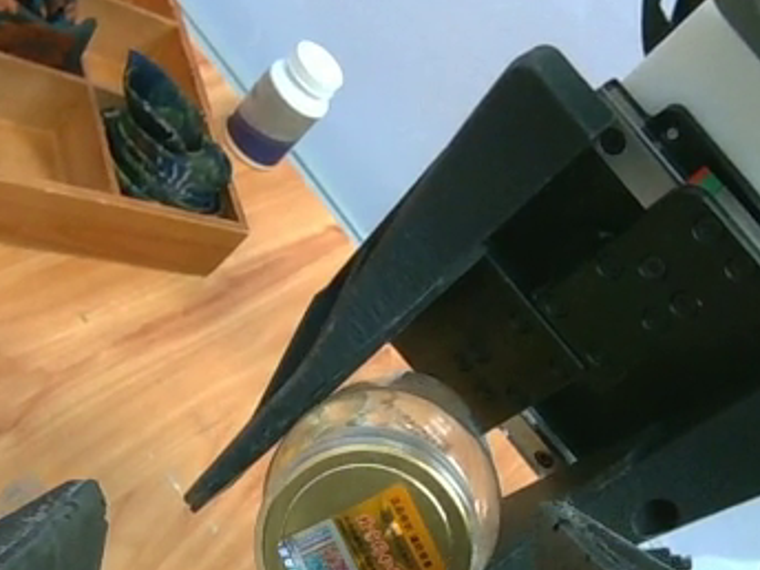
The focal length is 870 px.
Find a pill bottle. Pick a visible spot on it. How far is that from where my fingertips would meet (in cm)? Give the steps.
Where the fingertips would meet: at (314, 515), depth ≈ 14.9 cm
Pill bottle: at (288, 100), depth ≈ 59.9 cm
Ahead = object depth - fingertip depth = 59.9 - 14.9 = 45.0 cm
Right of the fingertips ≈ -2.0 cm
Down from the fingertips ≈ -23.2 cm
Straight-line distance = √(ahead² + right² + down²) = √(45.0² + (-2.0)² + (-23.2)²) = 50.7 cm
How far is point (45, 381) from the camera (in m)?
0.439
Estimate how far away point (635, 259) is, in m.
0.180
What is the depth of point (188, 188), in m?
0.495
